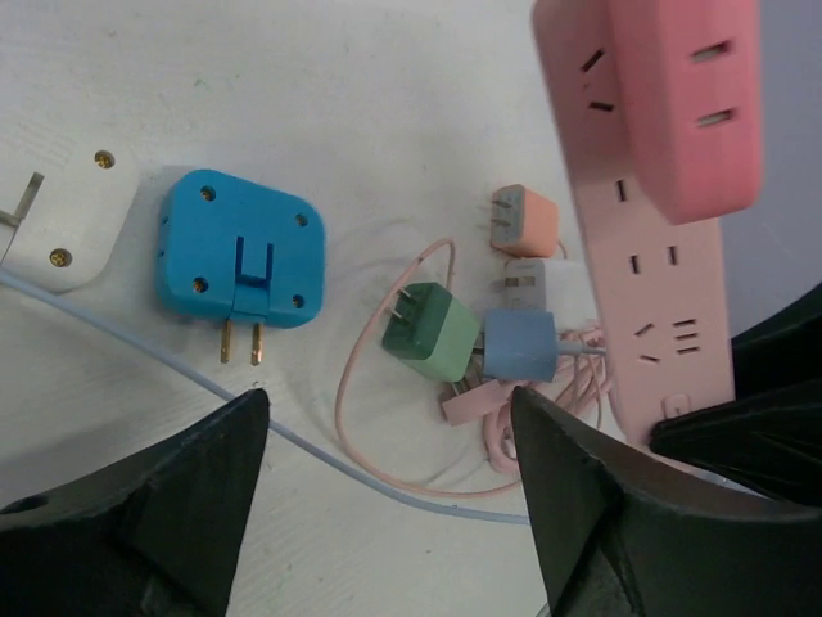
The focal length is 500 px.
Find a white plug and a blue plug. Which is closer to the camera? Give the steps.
White plug: at (69, 179), depth ≈ 15.7 cm
Blue plug: at (240, 256), depth ≈ 19.8 cm
Comparison: 15.7 < 19.8
Closer: white plug
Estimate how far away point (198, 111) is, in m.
0.20
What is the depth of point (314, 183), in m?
0.24
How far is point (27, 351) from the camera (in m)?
0.16
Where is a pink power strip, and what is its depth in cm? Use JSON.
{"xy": [658, 275], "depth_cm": 17.7}
